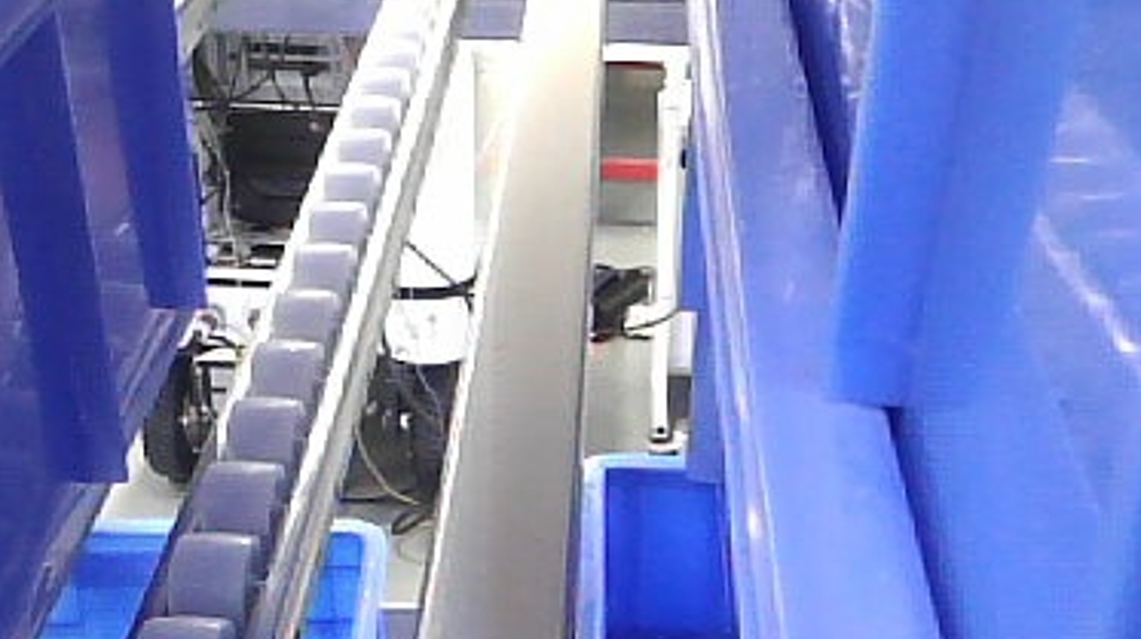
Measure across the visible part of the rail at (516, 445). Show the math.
Real size ≈ 4.5 cm
Opposite edges: (451, 435), (580, 456)
Size in pixels = √((580 - 451)² + (456 - 435)²) = 131 px
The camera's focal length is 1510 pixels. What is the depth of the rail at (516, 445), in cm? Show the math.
Depth = focal length × real size / size in pixels = 1510 × 4.5 / 131 = 51.9 cm
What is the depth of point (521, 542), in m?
0.450
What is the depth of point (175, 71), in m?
0.455
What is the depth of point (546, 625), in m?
0.410
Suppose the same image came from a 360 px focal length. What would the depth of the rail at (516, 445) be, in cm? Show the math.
Depth = focal length × real size / size in pixels = 360 × 4.5 / 131 = 12.4 cm
